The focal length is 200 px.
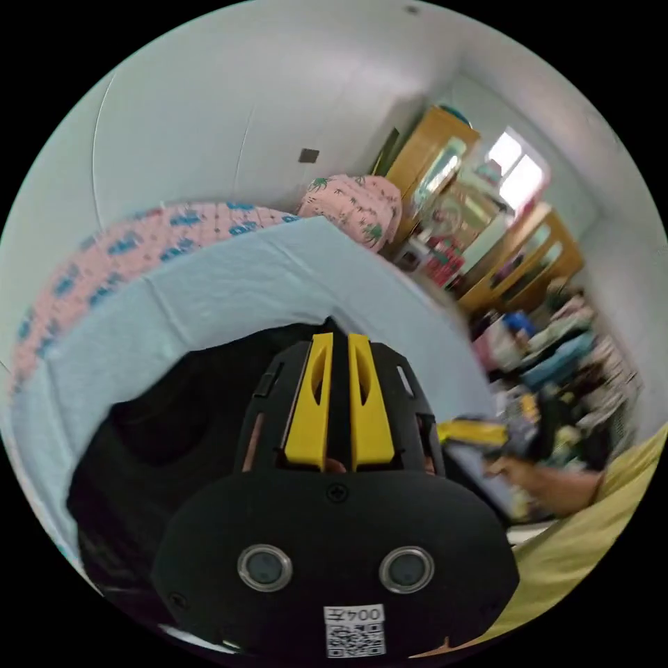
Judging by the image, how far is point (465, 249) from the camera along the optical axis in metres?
2.414

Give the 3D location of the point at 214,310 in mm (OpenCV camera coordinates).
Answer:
(-277, -69, 397)

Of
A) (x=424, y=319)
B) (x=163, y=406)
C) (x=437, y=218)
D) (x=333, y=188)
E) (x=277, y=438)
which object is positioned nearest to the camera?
(x=277, y=438)

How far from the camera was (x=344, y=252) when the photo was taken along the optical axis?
678 millimetres

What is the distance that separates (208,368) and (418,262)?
2.762 metres

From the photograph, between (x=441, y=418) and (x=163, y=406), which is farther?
(x=441, y=418)

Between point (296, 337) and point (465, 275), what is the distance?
13.001 ft

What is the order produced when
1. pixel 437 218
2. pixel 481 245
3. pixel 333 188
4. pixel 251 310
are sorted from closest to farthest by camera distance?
pixel 251 310 < pixel 333 188 < pixel 437 218 < pixel 481 245

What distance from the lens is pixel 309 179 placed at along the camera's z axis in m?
1.350

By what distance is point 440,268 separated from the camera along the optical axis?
2.754 metres

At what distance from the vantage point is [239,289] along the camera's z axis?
1.479 feet

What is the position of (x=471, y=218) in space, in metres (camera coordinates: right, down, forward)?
(1.907, -1.726, 2.064)

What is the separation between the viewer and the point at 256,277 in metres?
0.486

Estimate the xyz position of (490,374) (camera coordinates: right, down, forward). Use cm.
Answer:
(222.9, 48.7, 229.3)

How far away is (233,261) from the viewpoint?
481 millimetres

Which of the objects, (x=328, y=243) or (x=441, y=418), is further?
(x=328, y=243)

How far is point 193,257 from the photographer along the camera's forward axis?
43.5cm

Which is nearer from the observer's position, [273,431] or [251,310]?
[273,431]

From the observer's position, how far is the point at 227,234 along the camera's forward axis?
55.2 cm

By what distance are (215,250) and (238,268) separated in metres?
0.106

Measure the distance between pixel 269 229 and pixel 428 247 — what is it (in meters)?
2.640

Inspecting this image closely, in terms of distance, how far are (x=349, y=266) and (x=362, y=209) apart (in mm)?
995

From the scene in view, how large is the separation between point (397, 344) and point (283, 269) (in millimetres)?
386
